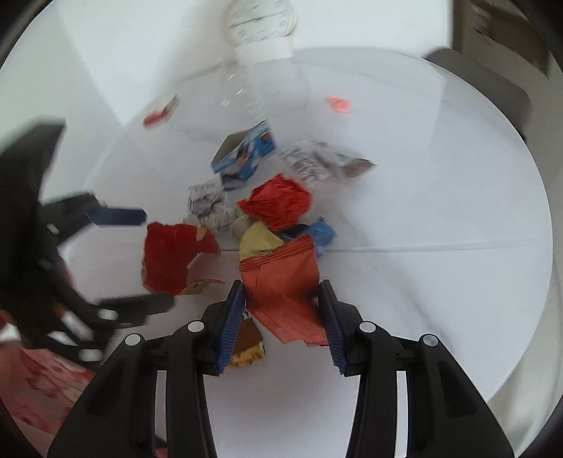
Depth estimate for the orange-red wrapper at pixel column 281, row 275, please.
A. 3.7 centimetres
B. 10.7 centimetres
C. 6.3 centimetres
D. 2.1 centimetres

B

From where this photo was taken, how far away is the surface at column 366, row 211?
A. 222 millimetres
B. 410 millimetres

A

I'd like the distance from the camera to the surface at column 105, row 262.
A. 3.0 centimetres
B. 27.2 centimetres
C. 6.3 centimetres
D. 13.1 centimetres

B

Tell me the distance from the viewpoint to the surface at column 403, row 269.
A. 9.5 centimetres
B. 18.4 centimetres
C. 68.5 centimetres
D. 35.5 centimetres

B

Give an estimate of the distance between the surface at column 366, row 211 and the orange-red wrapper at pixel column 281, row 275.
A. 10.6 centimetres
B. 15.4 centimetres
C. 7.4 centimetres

B

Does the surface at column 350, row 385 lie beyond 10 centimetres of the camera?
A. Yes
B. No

A

